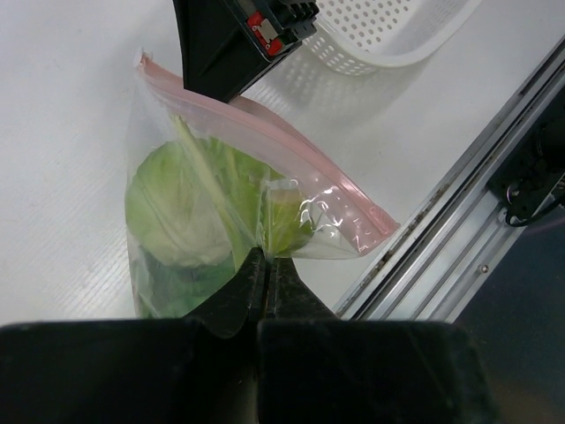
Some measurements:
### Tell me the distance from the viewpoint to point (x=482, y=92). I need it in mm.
424

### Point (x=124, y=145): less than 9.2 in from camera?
no

